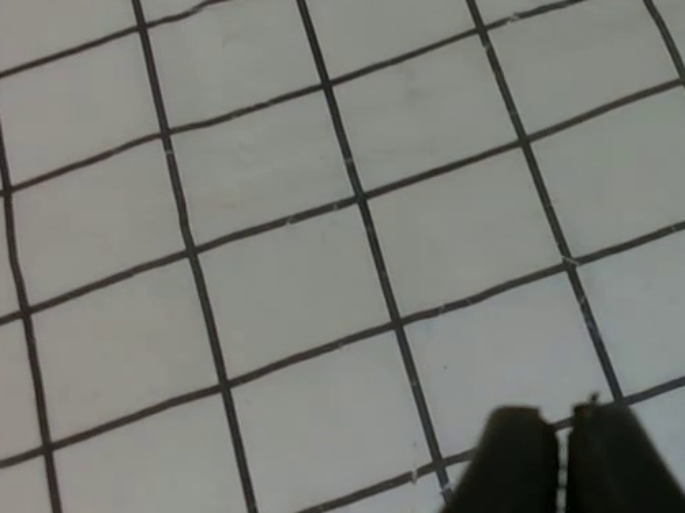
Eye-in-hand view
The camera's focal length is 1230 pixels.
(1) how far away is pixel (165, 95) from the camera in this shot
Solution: 0.361 m
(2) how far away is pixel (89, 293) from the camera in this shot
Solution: 0.344 m
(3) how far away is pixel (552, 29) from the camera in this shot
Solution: 0.339 m
